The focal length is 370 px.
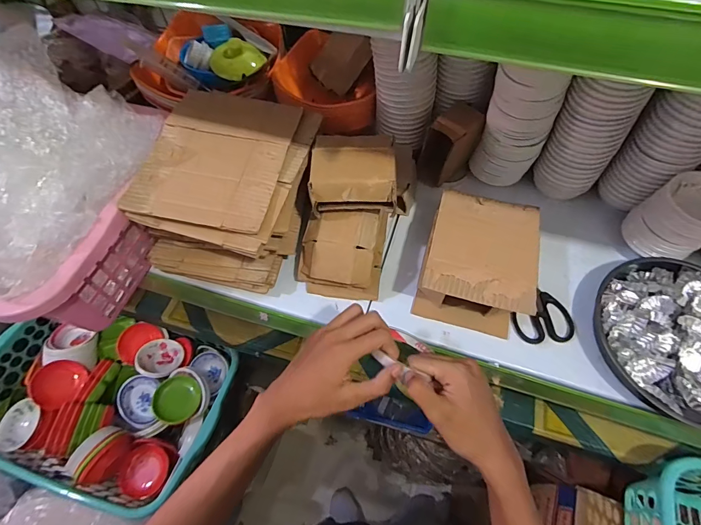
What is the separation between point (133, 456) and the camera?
0.663 meters

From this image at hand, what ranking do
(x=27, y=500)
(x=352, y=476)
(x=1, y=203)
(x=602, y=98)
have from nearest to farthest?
(x=1, y=203)
(x=602, y=98)
(x=27, y=500)
(x=352, y=476)

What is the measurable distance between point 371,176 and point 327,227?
86 mm

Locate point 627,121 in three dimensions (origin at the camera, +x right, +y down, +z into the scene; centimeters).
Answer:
(35.3, -18.0, 46.6)

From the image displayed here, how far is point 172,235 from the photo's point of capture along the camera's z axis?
18.17 inches

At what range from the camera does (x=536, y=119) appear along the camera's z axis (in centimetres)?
48.8

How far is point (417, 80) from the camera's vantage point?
512 millimetres

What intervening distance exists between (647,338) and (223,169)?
54.3 centimetres

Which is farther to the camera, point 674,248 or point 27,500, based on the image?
point 27,500

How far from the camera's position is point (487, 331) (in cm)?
48.1

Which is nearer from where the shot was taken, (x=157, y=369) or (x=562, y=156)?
(x=562, y=156)

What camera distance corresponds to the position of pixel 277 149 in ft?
1.481

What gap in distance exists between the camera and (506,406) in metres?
0.568

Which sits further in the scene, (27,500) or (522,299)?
(27,500)

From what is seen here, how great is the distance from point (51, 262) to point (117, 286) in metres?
0.121

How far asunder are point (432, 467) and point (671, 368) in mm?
793

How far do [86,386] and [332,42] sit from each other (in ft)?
2.494

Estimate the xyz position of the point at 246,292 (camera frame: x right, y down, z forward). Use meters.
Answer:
(-0.146, 0.043, 0.515)

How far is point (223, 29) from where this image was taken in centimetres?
61.7

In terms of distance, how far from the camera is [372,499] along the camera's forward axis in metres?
2.375

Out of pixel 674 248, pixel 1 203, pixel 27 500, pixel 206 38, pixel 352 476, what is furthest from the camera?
pixel 352 476

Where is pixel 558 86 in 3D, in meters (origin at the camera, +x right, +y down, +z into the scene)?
(0.258, -0.219, 0.454)

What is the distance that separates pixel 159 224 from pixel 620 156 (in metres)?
0.613
